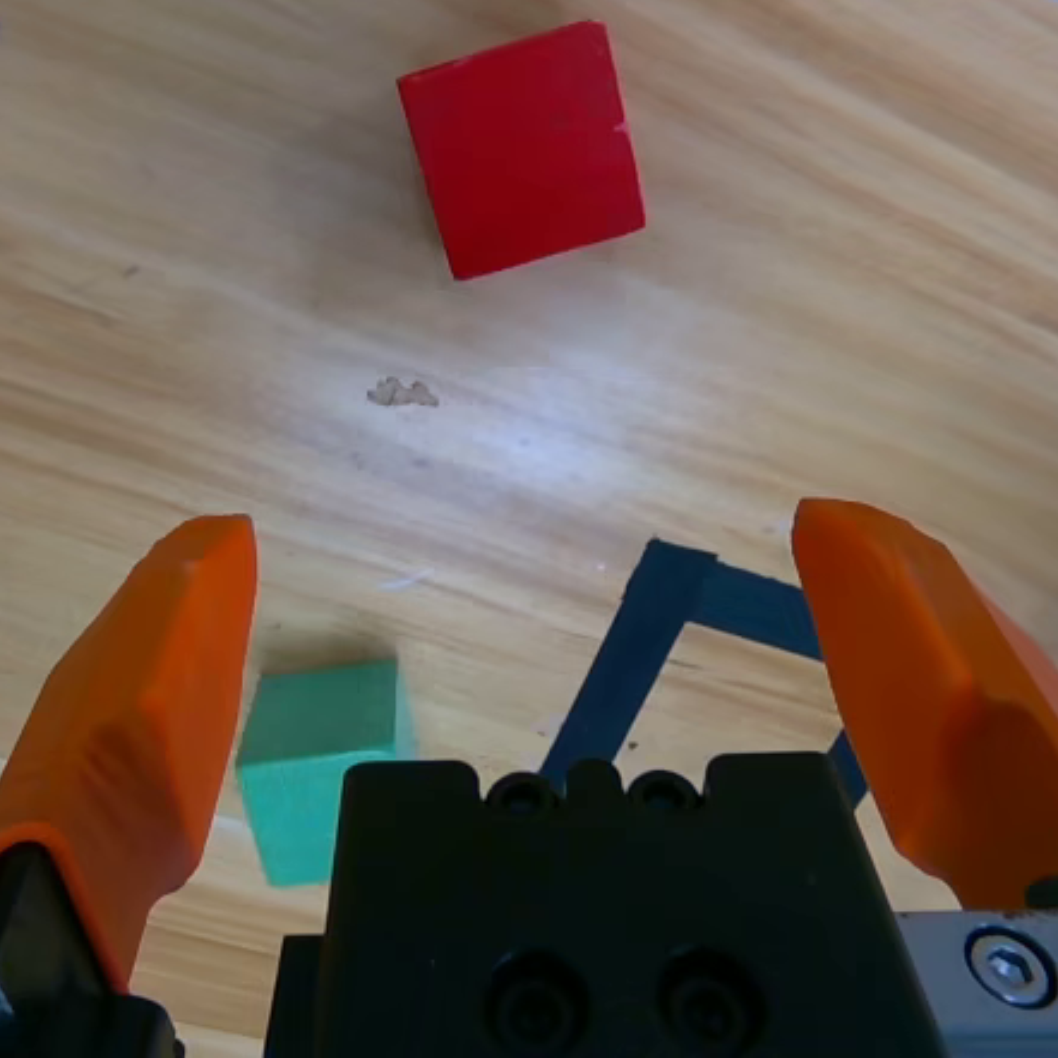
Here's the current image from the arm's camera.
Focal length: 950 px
Which side of the image would the green cube at pixel [315, 723] move toward on its way to the small matte red cube at pixel [517, 123], the left or the right? Answer: right
Quick check: is the small matte red cube at pixel [517, 123] too wide for fingers that open to 7 centimeters? Answer: no
To get the green cube at pixel [315, 723] onto the small matte red cube at pixel [517, 123], is the required image direction down or up? Answer: up
